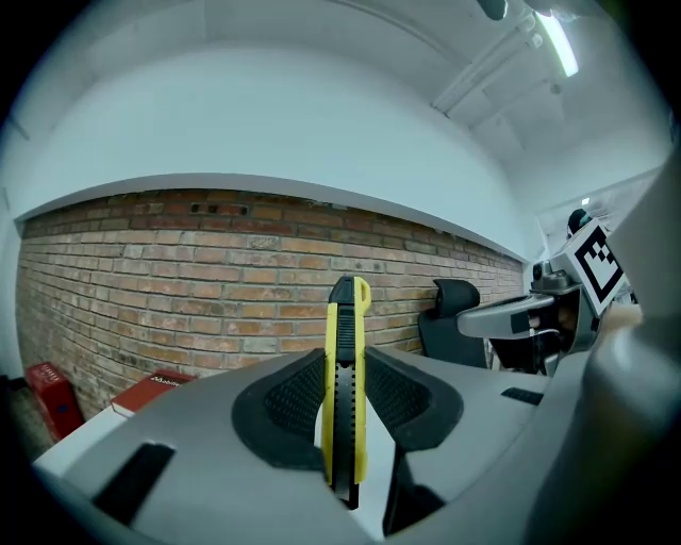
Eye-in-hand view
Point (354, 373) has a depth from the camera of 101mm.
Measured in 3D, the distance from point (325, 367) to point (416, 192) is 720mm.
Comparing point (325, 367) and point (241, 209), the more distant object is point (241, 209).
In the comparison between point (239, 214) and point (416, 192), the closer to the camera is point (239, 214).
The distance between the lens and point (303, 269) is 547mm.
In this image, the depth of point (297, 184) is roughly 455mm.
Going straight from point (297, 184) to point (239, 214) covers 233mm.
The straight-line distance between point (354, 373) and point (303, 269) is 474mm.
